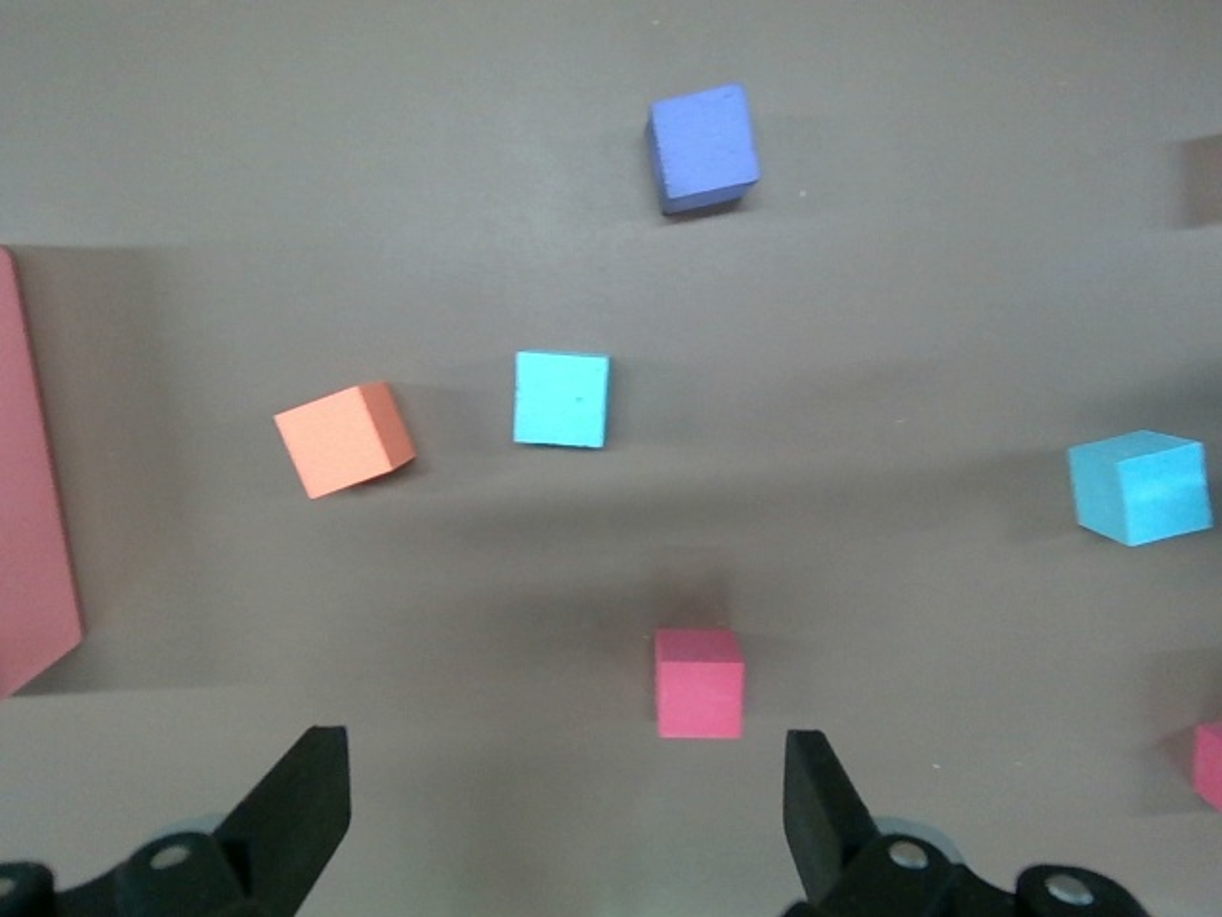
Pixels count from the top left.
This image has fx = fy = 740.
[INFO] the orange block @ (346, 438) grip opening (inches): 3
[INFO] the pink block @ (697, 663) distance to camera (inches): 20
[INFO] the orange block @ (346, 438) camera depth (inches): 19
